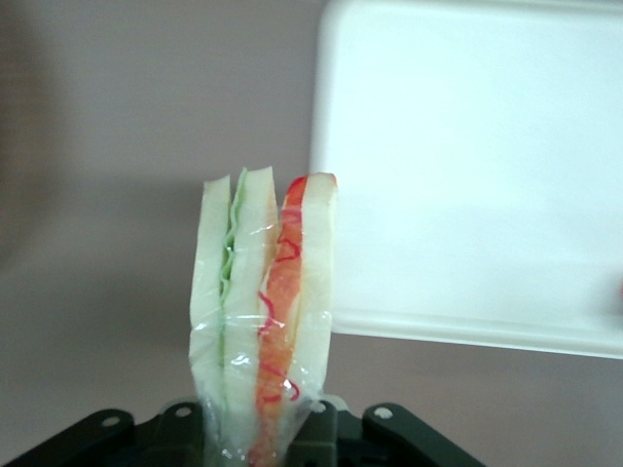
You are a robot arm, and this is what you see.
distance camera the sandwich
approx. 13.0 centimeters

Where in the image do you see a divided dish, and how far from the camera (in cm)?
I don't see a divided dish.

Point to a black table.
This image doesn't seem to have a black table in it.

